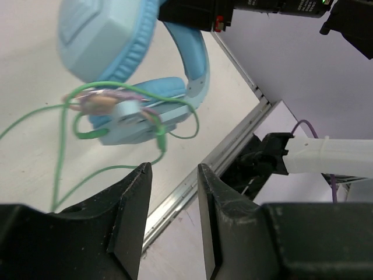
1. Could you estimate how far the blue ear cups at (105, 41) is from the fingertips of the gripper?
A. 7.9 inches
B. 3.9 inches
B
